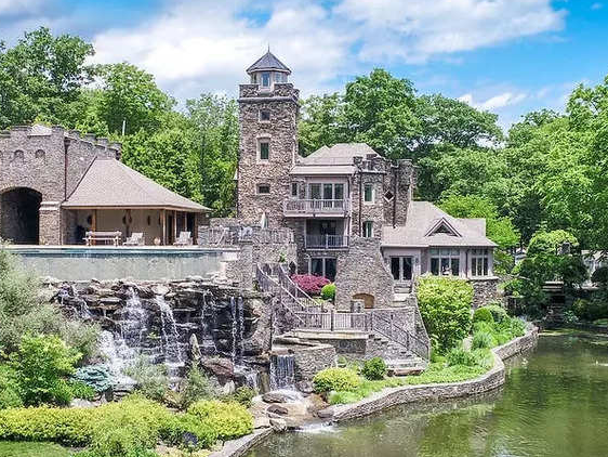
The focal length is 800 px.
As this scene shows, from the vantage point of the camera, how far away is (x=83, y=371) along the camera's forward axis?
25.7 meters

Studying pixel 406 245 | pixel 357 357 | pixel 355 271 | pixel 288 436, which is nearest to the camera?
pixel 288 436

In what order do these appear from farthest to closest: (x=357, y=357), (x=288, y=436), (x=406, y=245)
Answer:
1. (x=406, y=245)
2. (x=357, y=357)
3. (x=288, y=436)

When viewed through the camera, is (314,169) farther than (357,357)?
Yes

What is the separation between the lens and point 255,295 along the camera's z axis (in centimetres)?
3231

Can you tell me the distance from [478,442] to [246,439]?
7.66 metres

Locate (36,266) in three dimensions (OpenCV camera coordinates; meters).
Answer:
(-10.23, 1.47, 30.51)

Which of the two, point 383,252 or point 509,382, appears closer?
point 509,382

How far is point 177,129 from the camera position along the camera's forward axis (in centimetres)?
6596

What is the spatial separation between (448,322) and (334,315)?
6.43 meters

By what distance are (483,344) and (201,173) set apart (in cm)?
3324

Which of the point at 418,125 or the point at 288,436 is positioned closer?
the point at 288,436

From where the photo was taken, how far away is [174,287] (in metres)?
31.2

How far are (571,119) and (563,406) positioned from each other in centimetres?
4202

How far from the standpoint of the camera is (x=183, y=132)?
64.5 metres

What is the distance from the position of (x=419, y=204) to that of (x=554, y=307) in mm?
14809

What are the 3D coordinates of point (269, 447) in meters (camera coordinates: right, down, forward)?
(-1.04, 6.69, 24.30)

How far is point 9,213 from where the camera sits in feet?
136

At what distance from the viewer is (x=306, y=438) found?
2544cm

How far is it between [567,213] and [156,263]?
37.9m

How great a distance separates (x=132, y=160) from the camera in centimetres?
5557

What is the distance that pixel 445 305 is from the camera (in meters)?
38.3

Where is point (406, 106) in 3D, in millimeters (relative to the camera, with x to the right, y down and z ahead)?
(9078, -10806, 70761)
